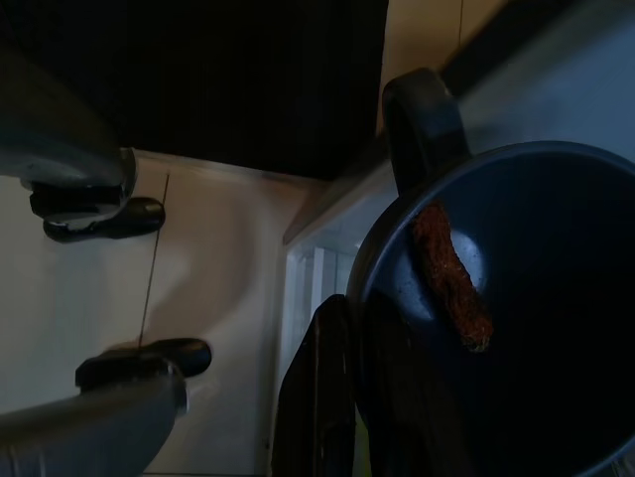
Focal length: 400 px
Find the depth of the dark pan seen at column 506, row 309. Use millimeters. It's roughly 152 millimeters from the lens.
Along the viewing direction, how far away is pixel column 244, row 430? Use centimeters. Estimated at 67 centimeters.
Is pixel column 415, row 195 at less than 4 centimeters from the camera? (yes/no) no
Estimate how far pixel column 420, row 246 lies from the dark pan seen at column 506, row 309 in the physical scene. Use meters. Roughly 0.05 meters in a straight line.
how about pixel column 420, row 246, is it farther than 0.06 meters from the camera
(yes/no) yes
